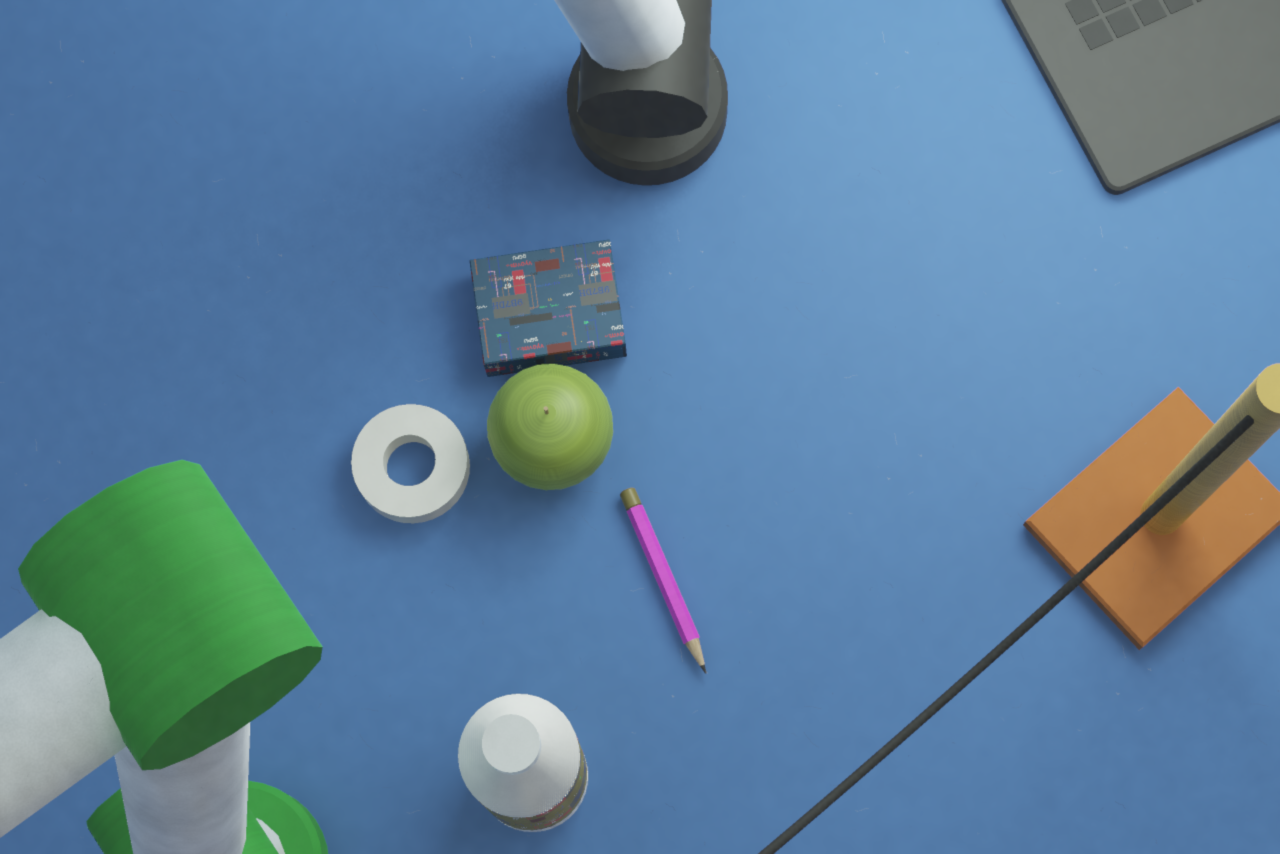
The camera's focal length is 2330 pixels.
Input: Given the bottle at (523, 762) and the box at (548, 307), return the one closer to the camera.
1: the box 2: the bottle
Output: 2
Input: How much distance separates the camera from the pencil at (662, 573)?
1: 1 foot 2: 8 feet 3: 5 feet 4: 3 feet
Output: 3
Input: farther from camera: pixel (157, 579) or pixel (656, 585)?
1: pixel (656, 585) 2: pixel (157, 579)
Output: 1
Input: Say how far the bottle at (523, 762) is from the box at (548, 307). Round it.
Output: 1 foot
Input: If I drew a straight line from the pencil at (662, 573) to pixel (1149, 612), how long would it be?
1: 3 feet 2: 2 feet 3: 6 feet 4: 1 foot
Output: 4
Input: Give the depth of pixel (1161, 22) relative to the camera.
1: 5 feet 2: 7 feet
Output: 1
